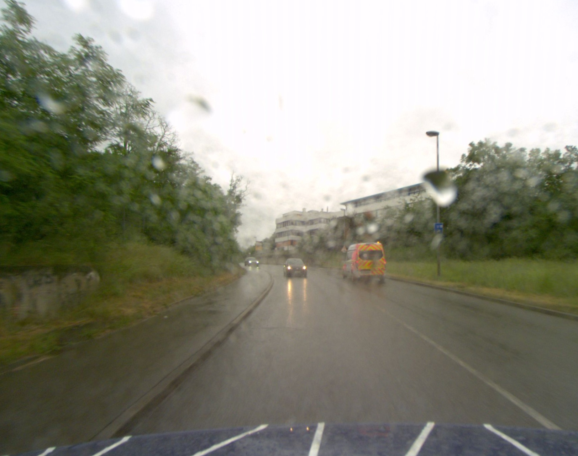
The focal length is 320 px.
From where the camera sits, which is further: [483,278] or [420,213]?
[420,213]

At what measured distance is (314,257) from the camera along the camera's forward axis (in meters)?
56.1

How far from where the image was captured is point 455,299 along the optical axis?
10767 millimetres

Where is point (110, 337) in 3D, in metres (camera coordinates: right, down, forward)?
(-3.52, 2.23, 6.72)

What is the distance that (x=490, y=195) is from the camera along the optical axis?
25.9m

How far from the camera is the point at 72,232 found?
870cm

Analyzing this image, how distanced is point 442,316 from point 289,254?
61.3 metres

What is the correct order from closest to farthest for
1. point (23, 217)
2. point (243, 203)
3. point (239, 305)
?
point (23, 217), point (239, 305), point (243, 203)

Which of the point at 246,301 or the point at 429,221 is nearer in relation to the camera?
the point at 246,301

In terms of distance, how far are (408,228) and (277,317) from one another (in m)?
36.2

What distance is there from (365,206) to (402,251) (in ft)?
117

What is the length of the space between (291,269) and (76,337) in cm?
2003

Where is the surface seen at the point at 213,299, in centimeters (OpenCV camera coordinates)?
(-267, 267, 1202)

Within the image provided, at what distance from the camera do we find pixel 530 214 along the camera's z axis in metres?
22.2

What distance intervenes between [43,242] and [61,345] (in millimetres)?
3261

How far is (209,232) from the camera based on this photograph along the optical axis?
20.5m

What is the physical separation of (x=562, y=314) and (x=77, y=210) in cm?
1152

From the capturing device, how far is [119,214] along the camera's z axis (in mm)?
17546

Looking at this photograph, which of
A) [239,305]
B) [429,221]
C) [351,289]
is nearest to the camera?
[239,305]

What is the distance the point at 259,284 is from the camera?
724 inches

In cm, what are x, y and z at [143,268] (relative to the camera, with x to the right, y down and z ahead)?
(-471, 142, 1121)

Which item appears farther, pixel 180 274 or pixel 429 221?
pixel 429 221

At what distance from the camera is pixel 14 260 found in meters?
7.16
